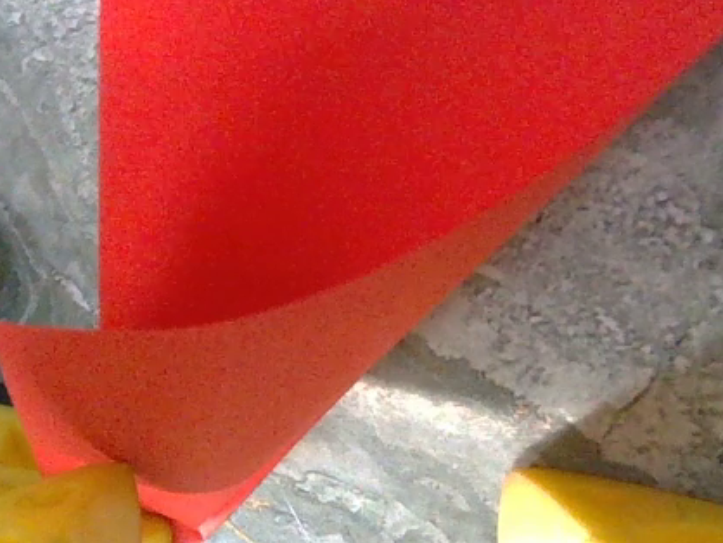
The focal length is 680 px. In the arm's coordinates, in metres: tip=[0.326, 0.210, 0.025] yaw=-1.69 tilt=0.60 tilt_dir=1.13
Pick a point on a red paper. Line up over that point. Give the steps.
Red paper: at (381, 28)
Going straight down, the gripper lands at: (374, 450)
Offset right in the picture ≈ 0.005 m
Offset up in the picture ≈ 0.061 m
Picture right, in the arm's axes = (cos(yaw), sin(yaw)) = (cos(-1.69), sin(-1.69)) = (-0.119, -0.993)
Picture up, in the arm's axes = (-sin(yaw), cos(yaw)) = (0.993, -0.119)
Move = offset right * picture right + offset up * picture up = 0.005 * (-0.119, -0.993) + 0.061 * (0.993, -0.119) = (0.060, -0.012) m
Goal = tip + move = (0.326, 0.210) + (0.060, -0.012) = (0.386, 0.198) m
Length of the move = sqrt(0.060^2 + (-0.012)^2) = 0.061 m
Already lined up (within 0.02 m)? 0.061 >= 0.02, so no
